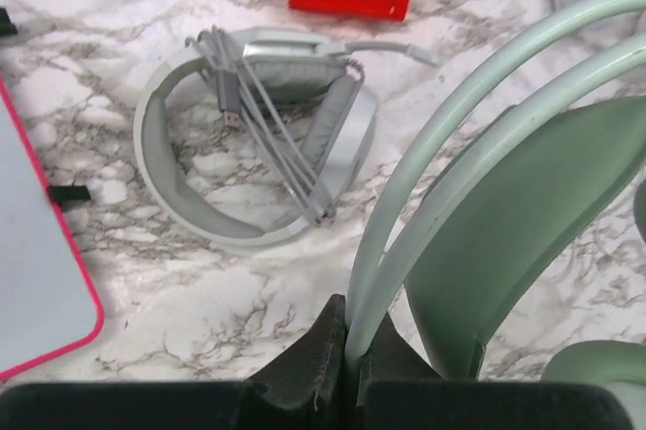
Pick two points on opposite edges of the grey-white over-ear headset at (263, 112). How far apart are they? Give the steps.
Actual span ≈ 19.3 cm
Edge pixels: (185, 226), (318, 35)
Span in the image = sqrt((318 - 185)^2 + (226 - 35)^2) = 233 px
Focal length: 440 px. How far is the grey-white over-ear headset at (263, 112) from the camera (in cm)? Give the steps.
Depth = focal length * actual span / span in the image = 440 * 19.3 / 233 = 36.4 cm
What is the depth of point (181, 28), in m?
0.414
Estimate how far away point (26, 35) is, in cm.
37.3
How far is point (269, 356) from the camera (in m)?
0.422
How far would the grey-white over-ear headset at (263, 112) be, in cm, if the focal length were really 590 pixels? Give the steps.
Depth = focal length * actual span / span in the image = 590 * 19.3 / 233 = 48.9 cm
